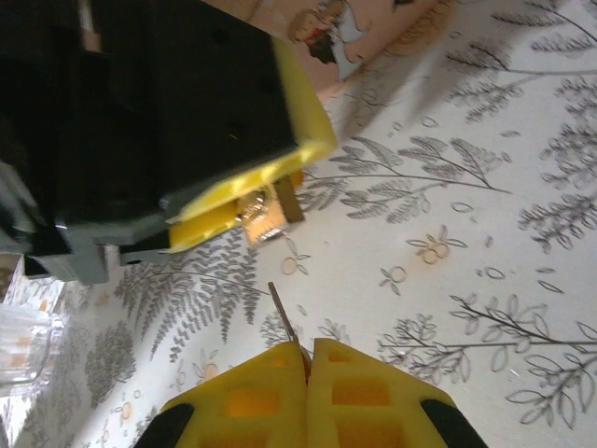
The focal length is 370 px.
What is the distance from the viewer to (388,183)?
0.14 metres

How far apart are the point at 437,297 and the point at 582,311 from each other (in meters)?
0.04

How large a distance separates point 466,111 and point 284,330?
0.359ft

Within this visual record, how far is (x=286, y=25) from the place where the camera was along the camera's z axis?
143 mm

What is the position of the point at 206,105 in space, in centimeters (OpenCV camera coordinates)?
(-2.4, -2.9, 9.1)

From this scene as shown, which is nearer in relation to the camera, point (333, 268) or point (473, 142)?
point (473, 142)

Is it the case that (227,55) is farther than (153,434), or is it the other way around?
(227,55)

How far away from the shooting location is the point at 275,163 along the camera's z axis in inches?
4.04

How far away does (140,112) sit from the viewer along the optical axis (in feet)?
0.29

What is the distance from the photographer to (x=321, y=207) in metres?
0.16

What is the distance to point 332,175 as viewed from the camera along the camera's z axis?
0.525 ft

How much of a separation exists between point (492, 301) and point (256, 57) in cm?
9.7

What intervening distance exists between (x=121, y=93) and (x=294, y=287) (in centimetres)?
9.8

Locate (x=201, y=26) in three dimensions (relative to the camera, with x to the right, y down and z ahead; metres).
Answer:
(-0.027, -0.053, 0.097)

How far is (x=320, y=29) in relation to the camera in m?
0.15

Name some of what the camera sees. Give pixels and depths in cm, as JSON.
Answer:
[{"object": "pink box", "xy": [373, 37], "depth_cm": 15.6}]

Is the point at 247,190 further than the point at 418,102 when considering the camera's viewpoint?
No

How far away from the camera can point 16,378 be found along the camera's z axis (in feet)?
0.94
